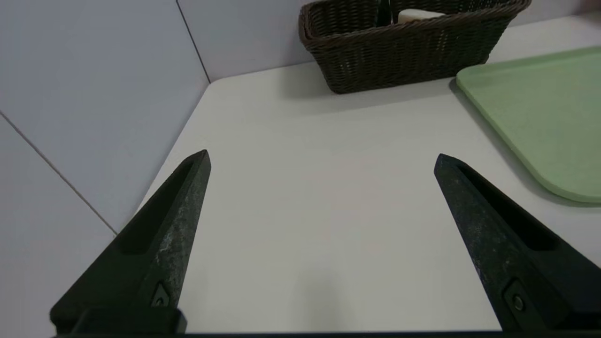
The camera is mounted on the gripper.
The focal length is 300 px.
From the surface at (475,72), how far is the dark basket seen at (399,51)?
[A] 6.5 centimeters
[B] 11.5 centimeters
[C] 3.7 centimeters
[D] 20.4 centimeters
[B] 11.5 centimeters
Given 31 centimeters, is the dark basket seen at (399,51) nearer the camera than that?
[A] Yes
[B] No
[B] No
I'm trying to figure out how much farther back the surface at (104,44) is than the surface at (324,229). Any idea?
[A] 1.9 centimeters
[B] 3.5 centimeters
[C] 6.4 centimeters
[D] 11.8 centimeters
[C] 6.4 centimeters
